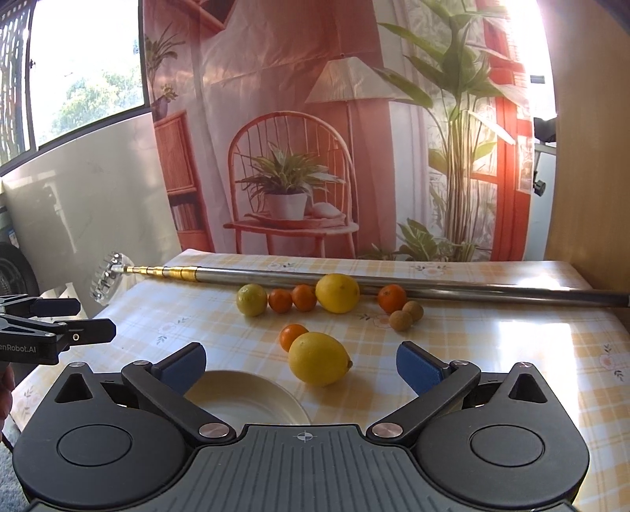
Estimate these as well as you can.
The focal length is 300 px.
Approaching the lemon at (319, 357) to sweep it apart from the long pole at (433, 286): come at it from the right or left, in camera terms?
Answer: right
Is pulling the lemon at (319, 357) to the right in the photo a way to move it away from the long pole at (433, 286)?
Answer: no
